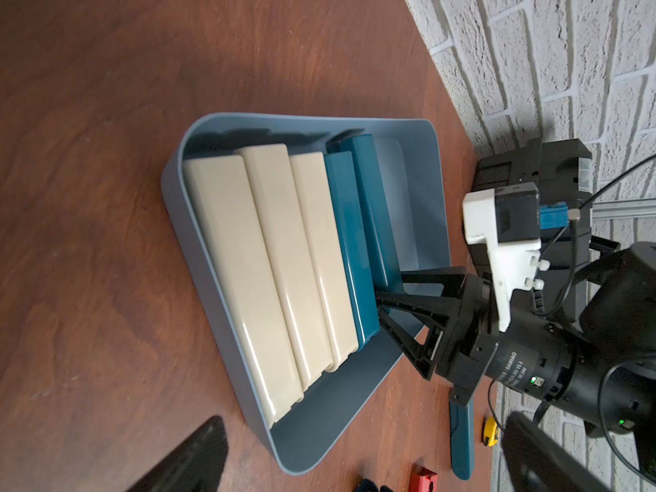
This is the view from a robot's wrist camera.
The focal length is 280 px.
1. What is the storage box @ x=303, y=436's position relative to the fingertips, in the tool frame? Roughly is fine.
left: 4cm / down: 9cm / forward: 6cm
